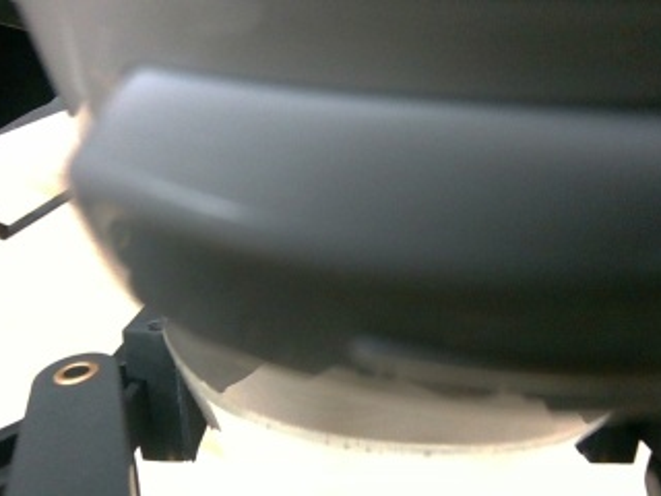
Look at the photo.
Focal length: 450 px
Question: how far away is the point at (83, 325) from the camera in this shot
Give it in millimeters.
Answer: 322 millimeters.

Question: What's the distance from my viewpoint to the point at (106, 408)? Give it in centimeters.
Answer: 6.1 centimeters.

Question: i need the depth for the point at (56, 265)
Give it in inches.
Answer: 14.3 inches.

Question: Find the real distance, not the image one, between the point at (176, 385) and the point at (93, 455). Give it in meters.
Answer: 0.022 meters.

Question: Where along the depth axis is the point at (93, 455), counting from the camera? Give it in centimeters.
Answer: 5.4 centimeters.

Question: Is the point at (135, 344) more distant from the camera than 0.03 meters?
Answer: Yes.

